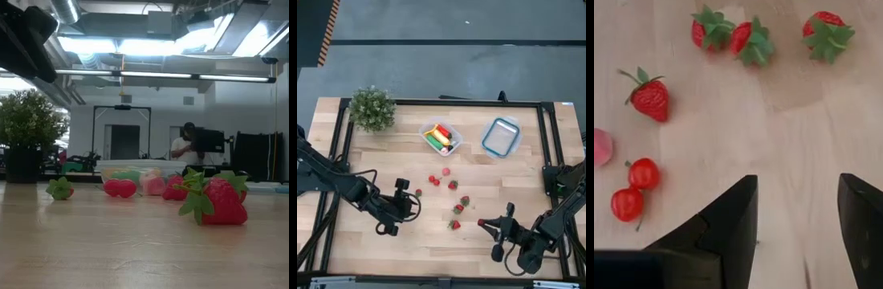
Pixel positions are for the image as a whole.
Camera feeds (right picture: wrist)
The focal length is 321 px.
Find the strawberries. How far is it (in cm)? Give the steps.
Position in the image: (742, 37)
Endpoints: (738, 26), (768, 62)
Apparent span = √((768 − 738)² + (62 − 26)²) = 47 px
Physical span ≈ 3.7 cm
Distance from the camera = focal length × physical span / apparent span = 321 × 3.7 / 47 = 25.3 cm
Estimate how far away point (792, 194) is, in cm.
22.5
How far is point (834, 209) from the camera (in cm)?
21.3
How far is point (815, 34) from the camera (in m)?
0.238
